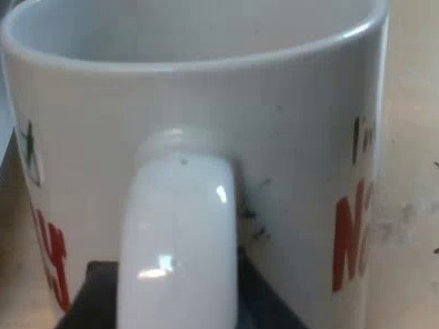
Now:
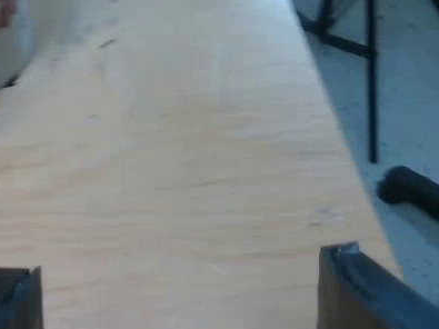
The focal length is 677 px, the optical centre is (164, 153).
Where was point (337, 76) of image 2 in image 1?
out of view
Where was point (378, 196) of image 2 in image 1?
out of view
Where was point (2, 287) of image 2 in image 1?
on the gripper
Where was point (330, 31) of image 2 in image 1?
out of view
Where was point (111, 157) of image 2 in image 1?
out of view
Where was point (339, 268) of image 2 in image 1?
on the gripper
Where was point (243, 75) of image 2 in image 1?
out of view
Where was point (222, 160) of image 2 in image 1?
out of view
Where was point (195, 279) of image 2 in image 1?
out of view
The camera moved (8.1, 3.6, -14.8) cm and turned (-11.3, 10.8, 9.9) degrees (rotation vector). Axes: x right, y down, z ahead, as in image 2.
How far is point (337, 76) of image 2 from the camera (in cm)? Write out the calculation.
In image 1: out of view, so can't triangulate
Depth by eye: about 130.9 cm
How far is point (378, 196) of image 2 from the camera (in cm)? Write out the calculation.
In image 1: out of view, so can't triangulate
Depth by eye: about 117.1 cm
